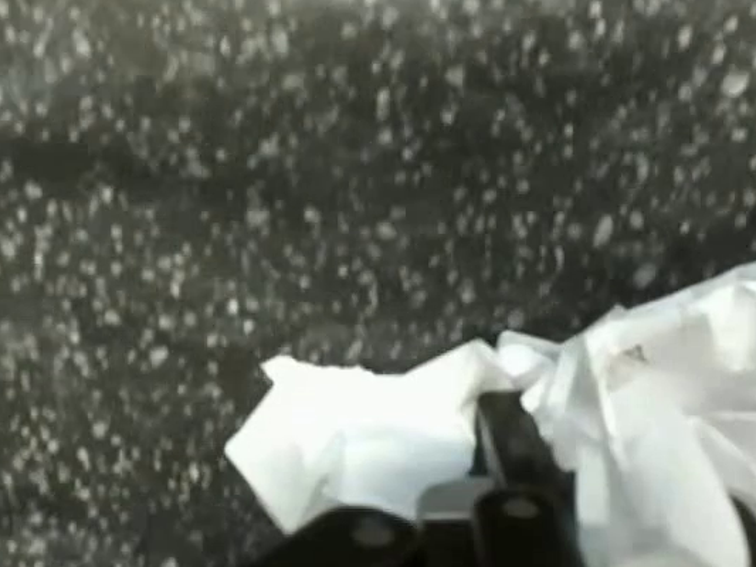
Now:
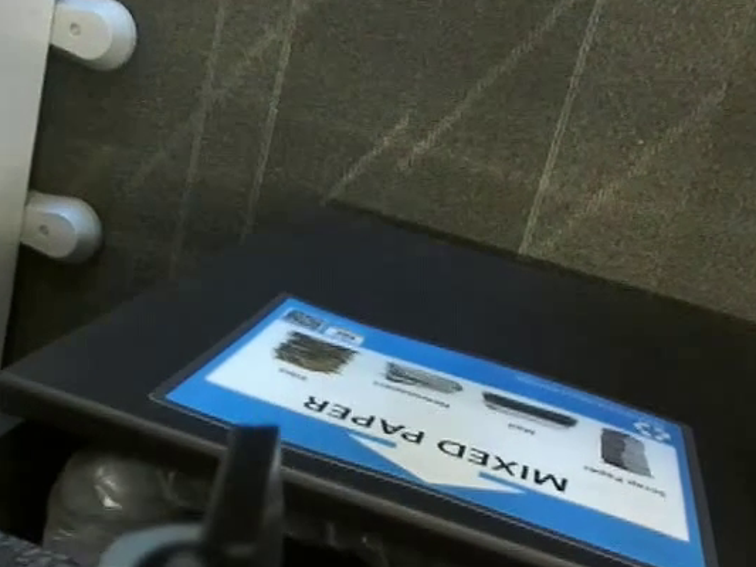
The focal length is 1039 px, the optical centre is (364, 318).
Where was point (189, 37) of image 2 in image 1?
out of view
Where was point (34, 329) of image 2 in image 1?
out of view
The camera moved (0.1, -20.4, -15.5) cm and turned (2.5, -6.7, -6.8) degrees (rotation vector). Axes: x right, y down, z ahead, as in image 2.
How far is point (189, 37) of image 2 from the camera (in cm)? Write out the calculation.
Same point in image 1: out of view, so can't triangulate
Depth ≈ 114.9 cm
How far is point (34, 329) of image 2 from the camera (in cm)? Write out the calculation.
Same point in image 1: out of view, so can't triangulate
Depth ≈ 129.5 cm
